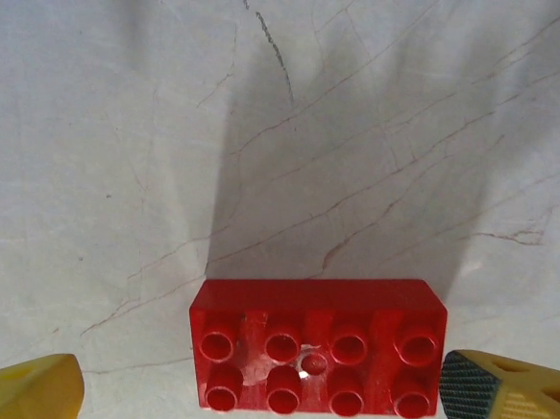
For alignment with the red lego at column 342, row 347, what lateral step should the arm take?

0.020 metres to the right

